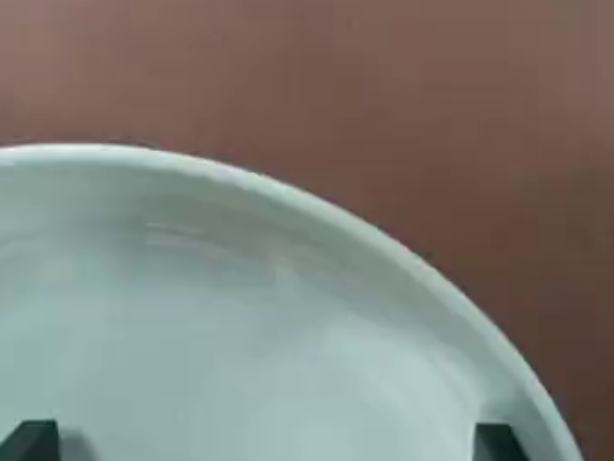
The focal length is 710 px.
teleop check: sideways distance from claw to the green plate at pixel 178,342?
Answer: Left: 18 millimetres.
